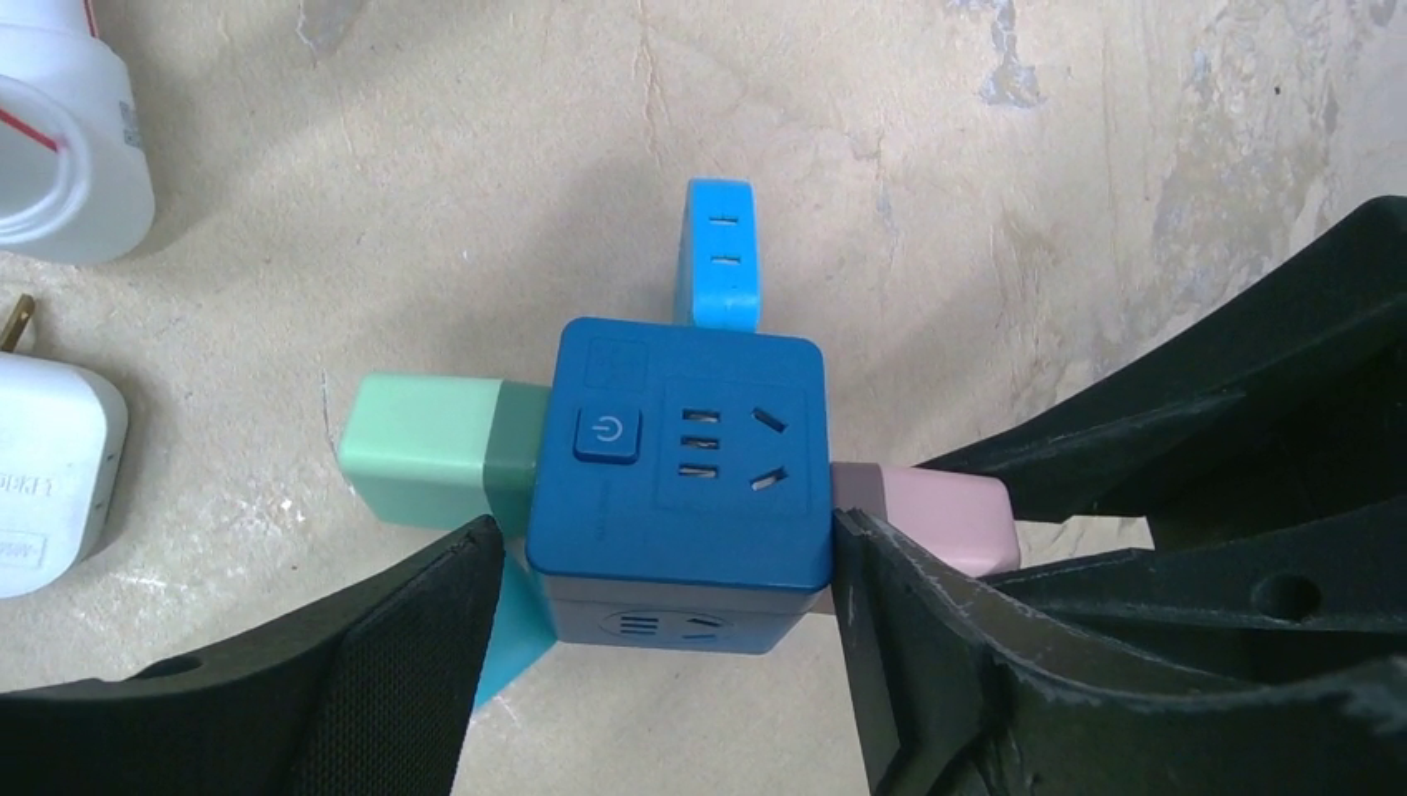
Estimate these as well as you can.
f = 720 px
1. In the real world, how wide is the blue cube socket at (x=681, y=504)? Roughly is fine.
Roughly 6 centimetres.
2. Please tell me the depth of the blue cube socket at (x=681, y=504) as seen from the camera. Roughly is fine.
Maybe 14 centimetres.
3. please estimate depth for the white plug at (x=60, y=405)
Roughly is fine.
17 centimetres.
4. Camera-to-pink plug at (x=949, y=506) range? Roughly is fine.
Maybe 16 centimetres.
